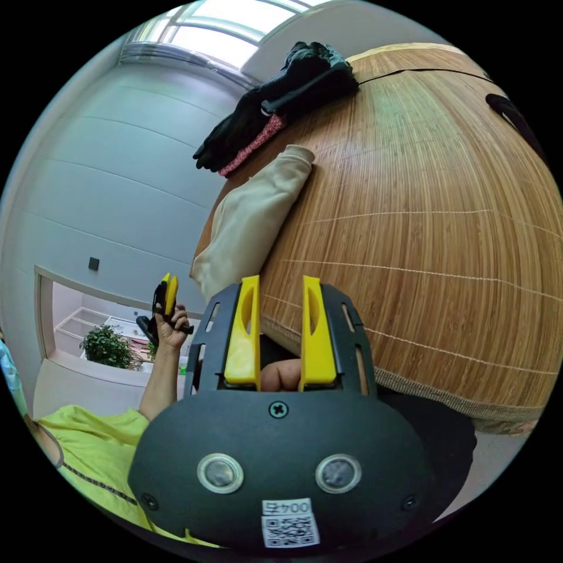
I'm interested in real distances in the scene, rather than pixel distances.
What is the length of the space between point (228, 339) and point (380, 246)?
164 mm

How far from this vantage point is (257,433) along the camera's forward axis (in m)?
0.04

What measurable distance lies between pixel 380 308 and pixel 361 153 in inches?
9.23

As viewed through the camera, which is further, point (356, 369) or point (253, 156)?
point (253, 156)

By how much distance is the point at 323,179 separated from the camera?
23.8cm

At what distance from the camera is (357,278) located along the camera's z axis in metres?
0.16

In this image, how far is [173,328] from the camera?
343 millimetres

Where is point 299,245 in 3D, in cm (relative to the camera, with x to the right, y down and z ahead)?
(2.5, -6.3, 24.3)

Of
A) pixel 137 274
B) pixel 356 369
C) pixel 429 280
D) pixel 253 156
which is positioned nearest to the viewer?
pixel 356 369

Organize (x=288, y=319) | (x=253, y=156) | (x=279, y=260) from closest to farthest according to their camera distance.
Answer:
(x=288, y=319), (x=279, y=260), (x=253, y=156)

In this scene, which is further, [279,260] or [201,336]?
[279,260]

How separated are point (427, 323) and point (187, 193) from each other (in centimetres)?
154.4

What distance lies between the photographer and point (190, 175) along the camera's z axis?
1052mm

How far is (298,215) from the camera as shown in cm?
26.1

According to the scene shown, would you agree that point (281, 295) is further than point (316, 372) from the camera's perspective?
Yes

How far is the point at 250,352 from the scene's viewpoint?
0.07 m

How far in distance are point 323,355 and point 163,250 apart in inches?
54.97

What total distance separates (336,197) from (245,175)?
0.55 meters

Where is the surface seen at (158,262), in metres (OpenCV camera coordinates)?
(-0.954, -0.190, 1.043)

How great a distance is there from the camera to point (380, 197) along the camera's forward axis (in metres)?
0.16

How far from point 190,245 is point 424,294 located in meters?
1.43

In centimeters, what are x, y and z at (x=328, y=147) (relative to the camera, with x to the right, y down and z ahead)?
(9.0, -27.4, 24.6)

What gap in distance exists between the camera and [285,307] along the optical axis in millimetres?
233
